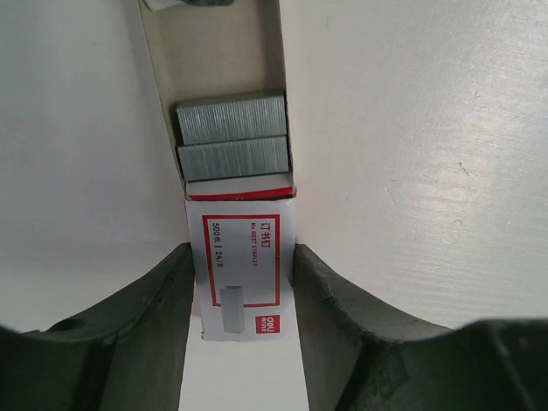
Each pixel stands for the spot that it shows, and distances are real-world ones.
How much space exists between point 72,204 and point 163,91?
2.35 inches

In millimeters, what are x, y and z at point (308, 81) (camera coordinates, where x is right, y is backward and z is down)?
(11, -120, -39)

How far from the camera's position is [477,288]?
16.4 centimetres

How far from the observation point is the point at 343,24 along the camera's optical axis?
0.369ft

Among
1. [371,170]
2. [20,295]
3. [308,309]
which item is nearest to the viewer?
[308,309]

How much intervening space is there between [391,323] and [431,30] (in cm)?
8.8

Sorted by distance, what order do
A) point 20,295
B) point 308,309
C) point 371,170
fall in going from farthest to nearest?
point 20,295, point 371,170, point 308,309

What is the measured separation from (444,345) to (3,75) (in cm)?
14.1

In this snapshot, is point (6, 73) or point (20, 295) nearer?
point (6, 73)

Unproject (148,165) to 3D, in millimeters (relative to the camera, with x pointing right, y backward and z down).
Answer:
(-45, -132, -14)

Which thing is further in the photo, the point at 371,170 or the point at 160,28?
the point at 371,170

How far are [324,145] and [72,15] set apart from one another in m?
0.088

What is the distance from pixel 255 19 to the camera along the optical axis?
11.0 centimetres

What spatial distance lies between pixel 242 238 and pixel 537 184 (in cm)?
10.7

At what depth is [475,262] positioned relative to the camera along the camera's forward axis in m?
0.158

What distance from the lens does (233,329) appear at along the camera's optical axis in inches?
5.92

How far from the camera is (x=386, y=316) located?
0.256 feet

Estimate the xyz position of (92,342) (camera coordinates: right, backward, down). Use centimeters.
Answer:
(-2.3, -4.7, 1.8)

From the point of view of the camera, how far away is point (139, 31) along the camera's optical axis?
0.364 ft

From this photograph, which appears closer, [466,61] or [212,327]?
[466,61]

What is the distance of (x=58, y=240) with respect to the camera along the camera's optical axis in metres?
0.146

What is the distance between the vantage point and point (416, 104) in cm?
12.5

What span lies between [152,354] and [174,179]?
0.237 ft
